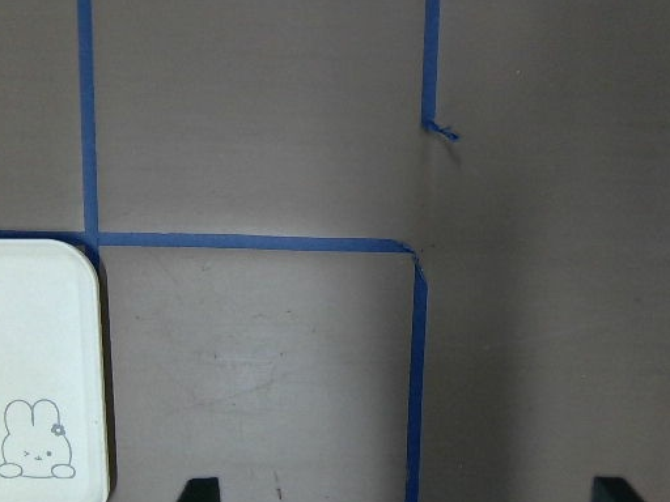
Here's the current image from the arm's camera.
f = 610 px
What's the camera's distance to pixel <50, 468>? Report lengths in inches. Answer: About 18.5 inches
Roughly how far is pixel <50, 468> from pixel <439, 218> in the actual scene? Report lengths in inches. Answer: About 13.8 inches
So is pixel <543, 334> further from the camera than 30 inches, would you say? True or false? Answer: False
